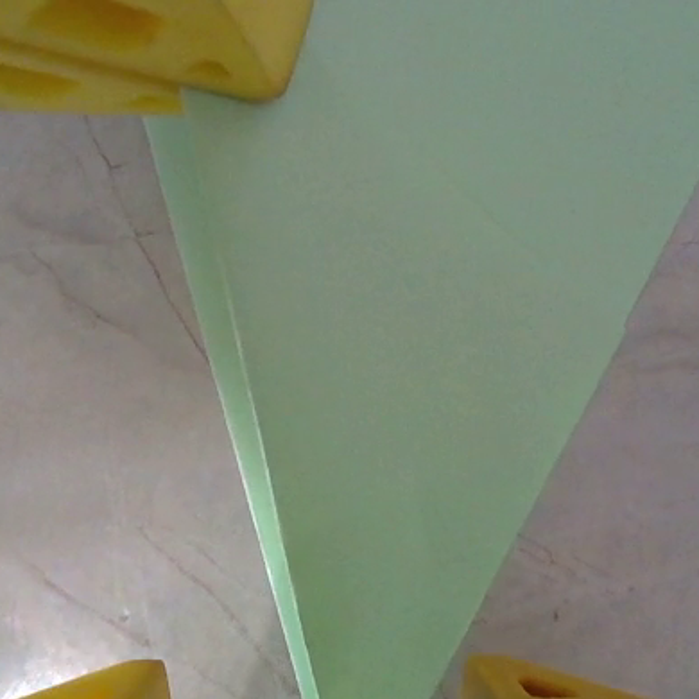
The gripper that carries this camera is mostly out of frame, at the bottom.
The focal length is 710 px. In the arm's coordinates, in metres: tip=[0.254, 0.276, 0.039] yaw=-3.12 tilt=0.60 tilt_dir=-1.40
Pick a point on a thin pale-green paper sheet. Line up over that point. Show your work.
Thin pale-green paper sheet: pixel (567, 142)
Spot straight below the gripper: (324, 668)
Offset right in the image ≈ 0.041 m
Offset up in the image ≈ 0.084 m
Image right, in the arm's axes = (cos(yaw), sin(yaw)) = (cos(-3.12), sin(-3.12)) = (-1.000, -0.022)
Image up, in the arm's axes = (-sin(yaw), cos(yaw)) = (0.022, -1.000)
Move = offset right × image right + offset up × image up = 0.041 × (-1.000, -0.022) + 0.084 × (0.022, -1.000) = (-0.039, -0.085) m
New position = tip + move = (0.254, 0.276) + (-0.039, -0.085) = (0.215, 0.191) m
Distance to move = √((-0.039)² + (-0.085)²) = 0.094 m
Lined up already (within 0.02 m)? 0.094 ≥ 0.02, so no
